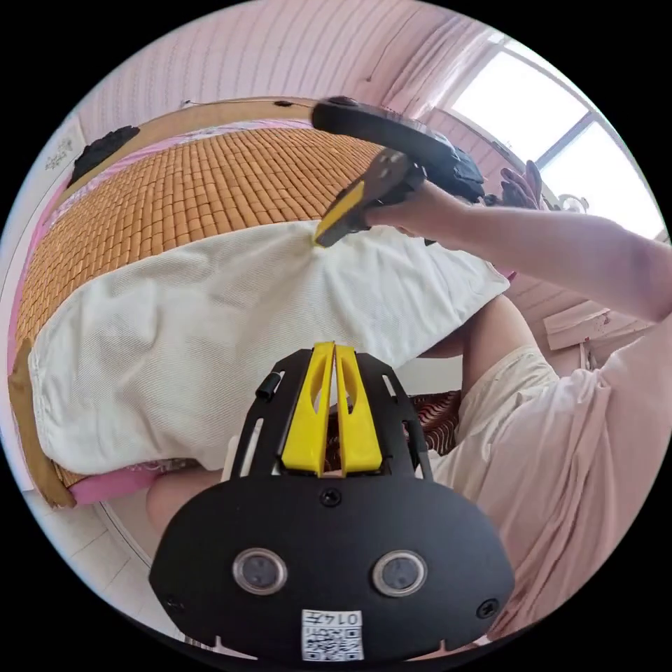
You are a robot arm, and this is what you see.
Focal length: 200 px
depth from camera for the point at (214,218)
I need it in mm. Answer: around 270 mm
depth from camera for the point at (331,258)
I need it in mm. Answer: around 300 mm
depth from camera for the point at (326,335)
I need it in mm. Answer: around 255 mm
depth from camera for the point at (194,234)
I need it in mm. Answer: around 246 mm
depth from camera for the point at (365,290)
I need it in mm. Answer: around 296 mm
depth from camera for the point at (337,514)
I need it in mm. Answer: around 42 mm
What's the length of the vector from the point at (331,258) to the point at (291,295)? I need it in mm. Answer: around 97 mm
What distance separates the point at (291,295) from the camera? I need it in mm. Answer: around 260 mm
